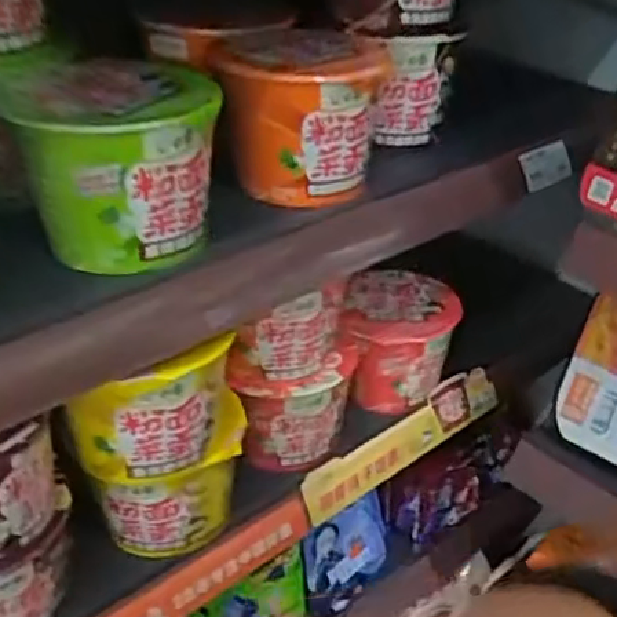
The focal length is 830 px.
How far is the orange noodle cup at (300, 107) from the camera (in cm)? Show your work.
Edges: (300, 29), (300, 208)
Real size ≈ 14.9 cm
Size in the image = 208 - 29 = 179 px
Distance = focal length · real size / size in the image = 830 · 14.9 / 179 = 69.1 cm
